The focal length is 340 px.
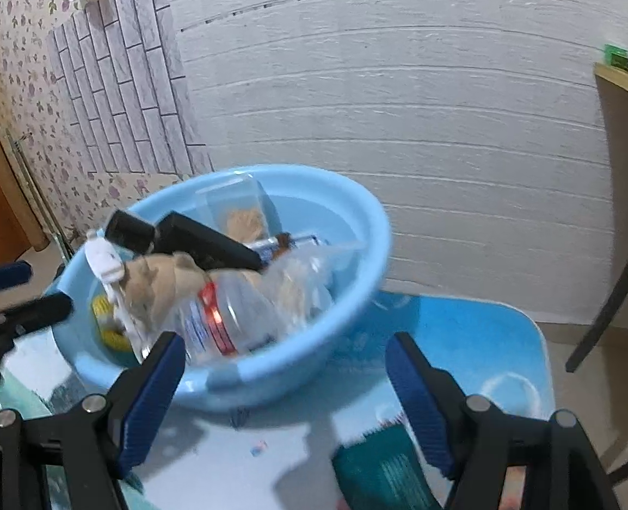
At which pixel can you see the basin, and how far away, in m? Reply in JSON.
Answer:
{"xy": [344, 228], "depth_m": 0.268}

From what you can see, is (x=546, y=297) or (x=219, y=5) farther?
(x=546, y=297)

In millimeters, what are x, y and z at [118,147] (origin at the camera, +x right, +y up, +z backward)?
(-633, 353, -918)

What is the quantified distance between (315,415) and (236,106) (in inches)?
27.18

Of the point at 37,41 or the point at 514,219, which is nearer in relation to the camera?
the point at 514,219

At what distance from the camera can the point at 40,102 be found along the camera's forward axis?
0.90 m

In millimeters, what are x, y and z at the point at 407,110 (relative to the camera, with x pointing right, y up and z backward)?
(184, 274, -582)

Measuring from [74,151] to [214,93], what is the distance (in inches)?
30.44

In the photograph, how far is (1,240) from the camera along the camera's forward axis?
144.0cm

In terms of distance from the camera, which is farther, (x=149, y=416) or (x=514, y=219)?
(x=514, y=219)

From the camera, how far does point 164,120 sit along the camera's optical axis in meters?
0.79

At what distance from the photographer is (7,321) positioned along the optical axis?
0.365 ft

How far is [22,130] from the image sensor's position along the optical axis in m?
1.07

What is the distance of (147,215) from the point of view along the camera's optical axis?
299 mm

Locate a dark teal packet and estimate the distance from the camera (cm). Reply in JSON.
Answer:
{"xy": [388, 488], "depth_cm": 15.5}

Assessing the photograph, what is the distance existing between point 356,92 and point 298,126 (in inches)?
6.08

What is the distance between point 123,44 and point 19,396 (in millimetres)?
873

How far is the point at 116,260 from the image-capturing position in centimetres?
19.0

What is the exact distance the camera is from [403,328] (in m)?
0.26
